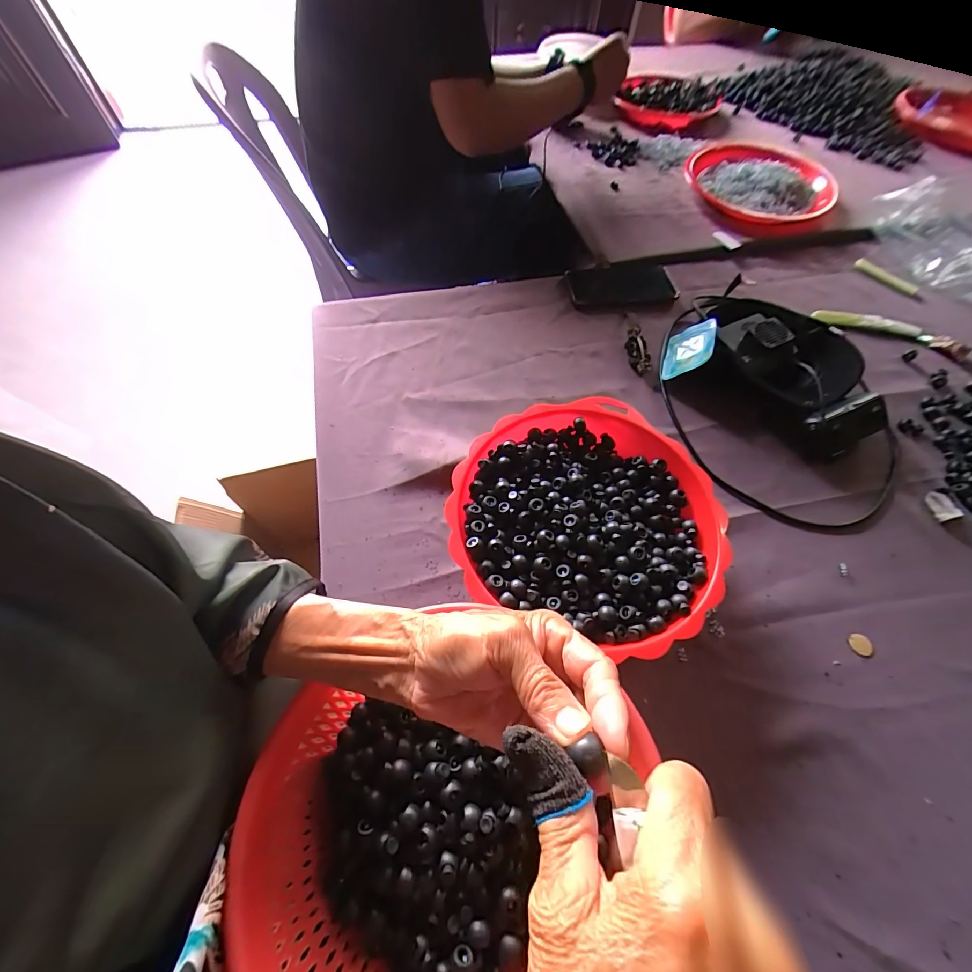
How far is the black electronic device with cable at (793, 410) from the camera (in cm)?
50.3
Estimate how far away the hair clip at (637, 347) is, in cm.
56.0
